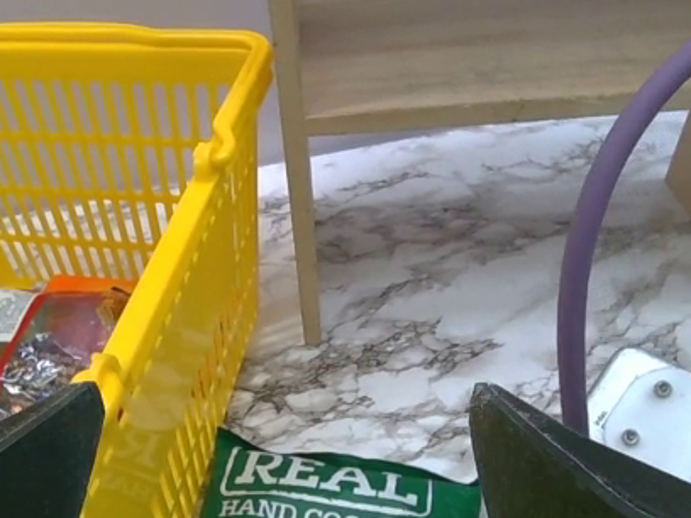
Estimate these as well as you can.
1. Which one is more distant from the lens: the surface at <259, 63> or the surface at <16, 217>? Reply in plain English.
The surface at <16, 217> is deeper.
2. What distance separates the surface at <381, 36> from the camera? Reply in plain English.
Depth: 50.3 cm.
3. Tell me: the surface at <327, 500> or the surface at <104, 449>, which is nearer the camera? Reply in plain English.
I'd say the surface at <104, 449>.
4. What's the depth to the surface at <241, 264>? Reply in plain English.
I'd estimate 48.3 cm.
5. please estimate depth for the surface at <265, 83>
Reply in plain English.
Estimated at 42.6 cm.
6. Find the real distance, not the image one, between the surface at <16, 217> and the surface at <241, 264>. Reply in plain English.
Best guess: 23.2 cm.
